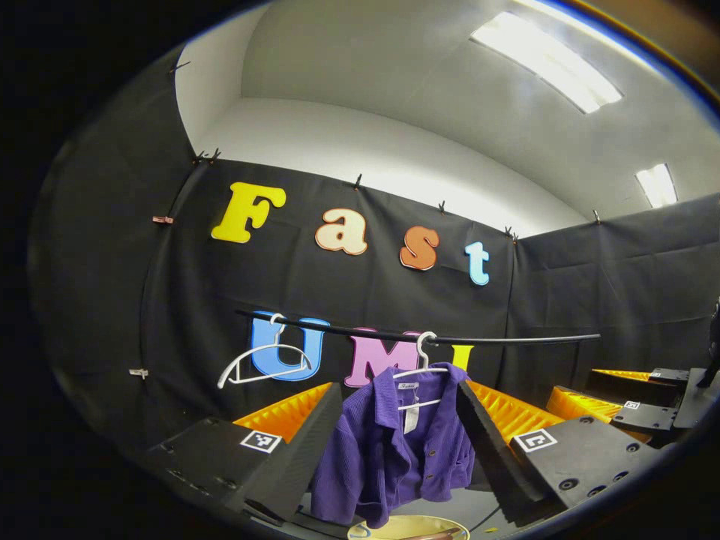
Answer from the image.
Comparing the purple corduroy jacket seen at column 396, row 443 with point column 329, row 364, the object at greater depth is point column 329, row 364.
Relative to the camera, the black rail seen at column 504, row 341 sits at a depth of 39.1 centimeters.
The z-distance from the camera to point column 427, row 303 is 103.9 centimeters.
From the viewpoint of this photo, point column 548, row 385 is 74.0 centimeters away.
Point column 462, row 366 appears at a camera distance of 98.6 centimeters.
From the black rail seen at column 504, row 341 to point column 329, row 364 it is 68.2 centimeters.
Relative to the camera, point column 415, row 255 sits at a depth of 111.1 centimeters.
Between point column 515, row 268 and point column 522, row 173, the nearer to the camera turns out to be point column 515, row 268.
